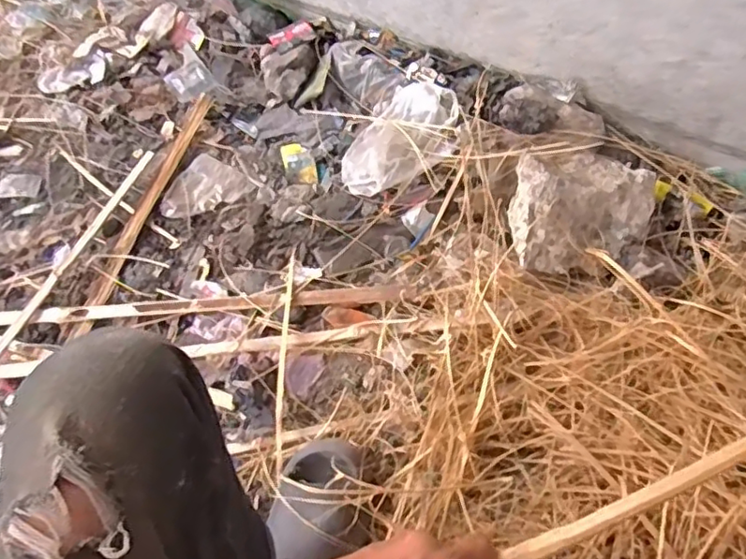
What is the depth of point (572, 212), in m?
0.892
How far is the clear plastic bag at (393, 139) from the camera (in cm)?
107.8
